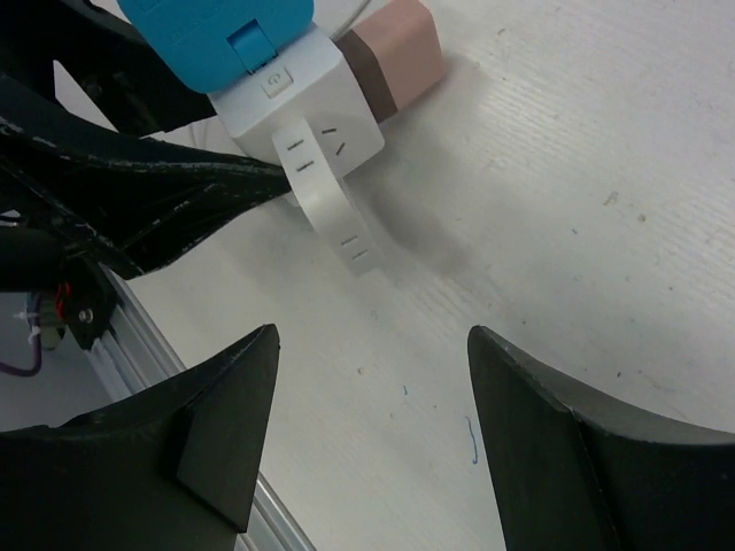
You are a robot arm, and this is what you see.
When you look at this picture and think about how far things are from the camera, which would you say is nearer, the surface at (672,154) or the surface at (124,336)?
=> the surface at (672,154)
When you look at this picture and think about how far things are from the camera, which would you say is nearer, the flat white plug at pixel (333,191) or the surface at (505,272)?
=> the flat white plug at pixel (333,191)
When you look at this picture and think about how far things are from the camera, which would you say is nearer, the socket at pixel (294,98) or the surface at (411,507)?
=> the socket at pixel (294,98)
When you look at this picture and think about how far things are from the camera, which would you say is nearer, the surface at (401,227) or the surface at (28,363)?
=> the surface at (401,227)
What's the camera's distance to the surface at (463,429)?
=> 9.2 inches
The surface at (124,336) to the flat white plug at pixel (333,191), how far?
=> 12.8 inches
